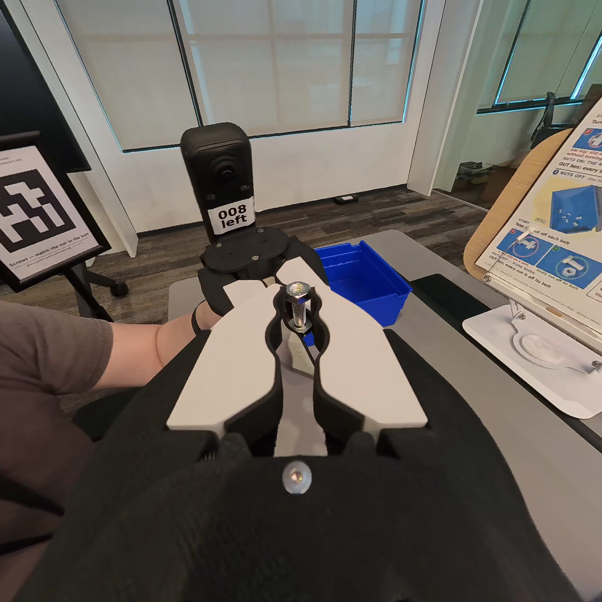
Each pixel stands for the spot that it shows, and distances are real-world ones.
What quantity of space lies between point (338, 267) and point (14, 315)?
57.0 cm

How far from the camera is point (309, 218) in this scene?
109.81 inches

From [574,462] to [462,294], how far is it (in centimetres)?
36.0

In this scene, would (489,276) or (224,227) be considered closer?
(224,227)

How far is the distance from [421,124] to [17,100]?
3440mm

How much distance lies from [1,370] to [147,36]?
274.8 cm

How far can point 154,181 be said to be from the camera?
7.808 feet

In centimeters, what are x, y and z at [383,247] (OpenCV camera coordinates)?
(26.1, -16.8, 79.8)

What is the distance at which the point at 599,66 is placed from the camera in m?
3.500

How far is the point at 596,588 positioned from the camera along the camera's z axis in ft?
0.851

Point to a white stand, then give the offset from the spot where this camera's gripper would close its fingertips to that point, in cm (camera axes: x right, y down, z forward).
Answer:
(571, 386), offset (45.0, 14.8, 27.4)

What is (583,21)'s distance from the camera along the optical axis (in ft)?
10.086

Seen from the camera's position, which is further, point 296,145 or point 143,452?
point 296,145

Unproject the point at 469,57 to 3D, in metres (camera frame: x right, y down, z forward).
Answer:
(1.679, -2.422, 2.516)

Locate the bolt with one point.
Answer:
[298, 312]

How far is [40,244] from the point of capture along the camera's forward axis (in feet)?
2.133

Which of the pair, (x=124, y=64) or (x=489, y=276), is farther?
(x=124, y=64)

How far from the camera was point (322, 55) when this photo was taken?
2.341 m

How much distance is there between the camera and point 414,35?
2.496 metres
